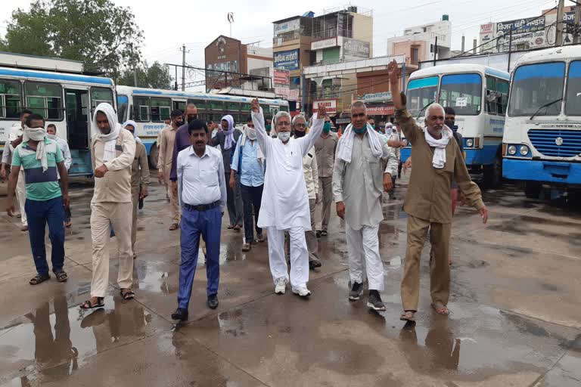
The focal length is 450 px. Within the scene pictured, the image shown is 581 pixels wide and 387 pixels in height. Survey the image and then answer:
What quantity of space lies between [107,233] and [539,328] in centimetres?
403

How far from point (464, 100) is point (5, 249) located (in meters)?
10.5

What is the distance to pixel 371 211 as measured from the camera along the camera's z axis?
4.25m

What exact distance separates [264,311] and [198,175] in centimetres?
141

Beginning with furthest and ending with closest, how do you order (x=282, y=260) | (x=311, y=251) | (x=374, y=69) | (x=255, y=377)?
(x=374, y=69), (x=311, y=251), (x=282, y=260), (x=255, y=377)

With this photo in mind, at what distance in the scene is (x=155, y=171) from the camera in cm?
1811

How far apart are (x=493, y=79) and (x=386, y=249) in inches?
314

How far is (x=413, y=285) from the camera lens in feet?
12.9

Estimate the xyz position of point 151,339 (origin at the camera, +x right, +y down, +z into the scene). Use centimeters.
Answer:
(-113, 119, 365)

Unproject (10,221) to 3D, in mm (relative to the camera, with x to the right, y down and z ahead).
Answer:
(-5255, 518, 8398)

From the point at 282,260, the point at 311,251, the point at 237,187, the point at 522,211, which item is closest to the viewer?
the point at 282,260

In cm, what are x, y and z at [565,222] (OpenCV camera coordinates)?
(485, 51, 790)

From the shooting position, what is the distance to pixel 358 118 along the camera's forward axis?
4.26 meters

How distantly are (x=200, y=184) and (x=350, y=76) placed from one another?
41412 mm

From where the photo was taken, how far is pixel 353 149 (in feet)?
14.3

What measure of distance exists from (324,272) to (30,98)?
10.9m

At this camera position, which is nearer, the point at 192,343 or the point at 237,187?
the point at 192,343

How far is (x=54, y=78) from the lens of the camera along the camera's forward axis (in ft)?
41.9

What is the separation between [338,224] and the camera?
315 inches

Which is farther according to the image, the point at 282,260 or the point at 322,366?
the point at 282,260

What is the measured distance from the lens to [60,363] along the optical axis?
331cm

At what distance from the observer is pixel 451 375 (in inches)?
121
